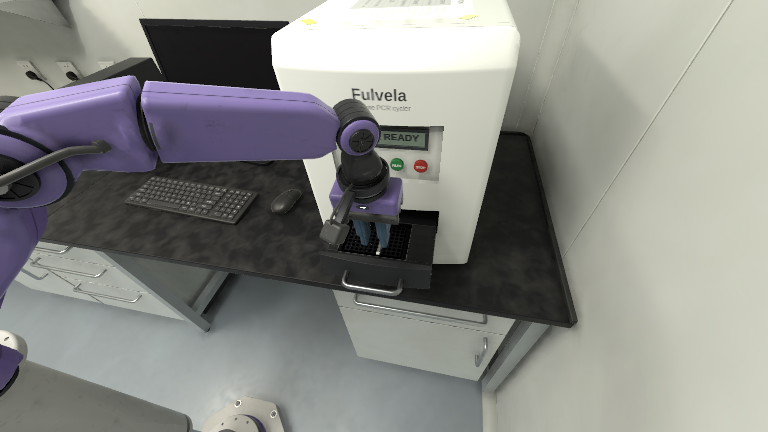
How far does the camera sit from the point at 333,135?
0.959 feet

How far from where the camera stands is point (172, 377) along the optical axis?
4.295ft

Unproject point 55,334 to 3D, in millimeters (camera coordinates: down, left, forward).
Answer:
(620, 1718, 1492)

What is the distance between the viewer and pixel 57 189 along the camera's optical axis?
21.8cm

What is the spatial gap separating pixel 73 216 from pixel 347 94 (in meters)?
1.09

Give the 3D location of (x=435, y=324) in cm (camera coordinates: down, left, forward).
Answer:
(32.0, -15.2, 84.2)

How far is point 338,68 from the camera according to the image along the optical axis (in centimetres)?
39.8

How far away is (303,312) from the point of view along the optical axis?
148.9 cm

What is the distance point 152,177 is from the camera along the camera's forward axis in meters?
1.01

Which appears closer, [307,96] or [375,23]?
[307,96]

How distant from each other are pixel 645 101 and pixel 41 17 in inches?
75.20

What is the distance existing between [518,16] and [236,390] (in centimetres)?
176.2

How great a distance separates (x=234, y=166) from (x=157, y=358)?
1065mm

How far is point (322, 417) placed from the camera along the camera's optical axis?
45.91 inches

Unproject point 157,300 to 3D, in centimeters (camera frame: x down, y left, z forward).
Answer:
(36.9, 98.9, 124.6)

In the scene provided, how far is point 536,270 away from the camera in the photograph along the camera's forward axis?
0.68 m

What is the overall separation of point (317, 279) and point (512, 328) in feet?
2.45

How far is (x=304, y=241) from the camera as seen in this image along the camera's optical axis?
790 mm

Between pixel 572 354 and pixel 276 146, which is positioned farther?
pixel 572 354

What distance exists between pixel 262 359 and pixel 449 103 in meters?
1.42

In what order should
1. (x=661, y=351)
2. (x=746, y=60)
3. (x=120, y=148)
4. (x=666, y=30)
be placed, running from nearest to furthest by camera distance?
1. (x=120, y=148)
2. (x=746, y=60)
3. (x=661, y=351)
4. (x=666, y=30)

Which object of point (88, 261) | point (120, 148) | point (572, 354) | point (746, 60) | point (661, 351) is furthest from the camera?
point (88, 261)

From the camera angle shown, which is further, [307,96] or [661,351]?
[661,351]
